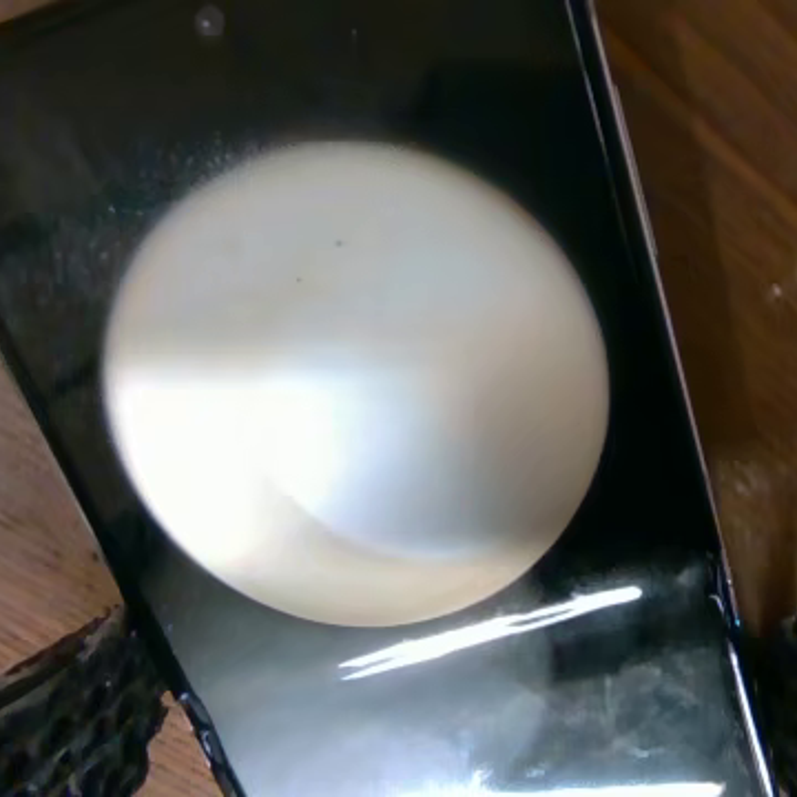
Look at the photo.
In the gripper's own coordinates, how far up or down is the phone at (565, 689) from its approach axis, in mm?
down by 1 mm
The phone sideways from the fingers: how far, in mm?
right by 13 mm
